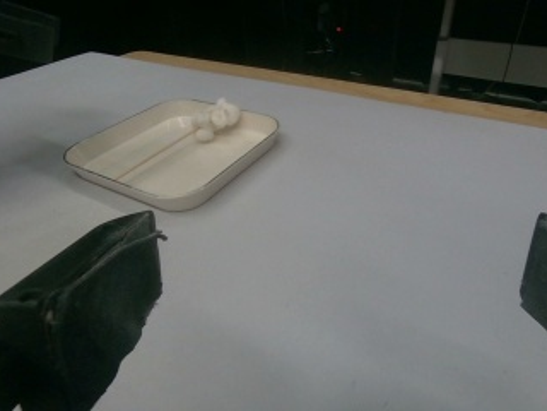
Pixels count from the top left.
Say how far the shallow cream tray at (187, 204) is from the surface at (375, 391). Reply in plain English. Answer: Close to 0.176 metres.
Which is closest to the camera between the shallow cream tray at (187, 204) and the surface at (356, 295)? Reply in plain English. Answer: It looks like the surface at (356, 295) is nearer.
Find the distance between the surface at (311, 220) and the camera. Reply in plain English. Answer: It's about 0.264 metres away.
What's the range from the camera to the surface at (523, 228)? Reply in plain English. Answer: 0.238 metres, roughly.
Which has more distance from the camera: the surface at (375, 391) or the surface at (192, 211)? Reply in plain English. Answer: The surface at (192, 211) is the more distant one.
